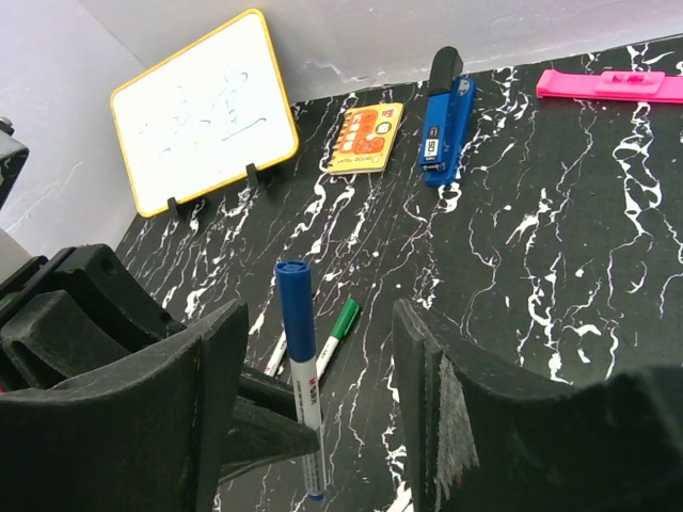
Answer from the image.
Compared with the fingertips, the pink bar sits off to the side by 272 millimetres right.
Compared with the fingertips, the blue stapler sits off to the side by 129 millimetres right.
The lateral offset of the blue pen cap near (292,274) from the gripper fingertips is 8 millimetres left.
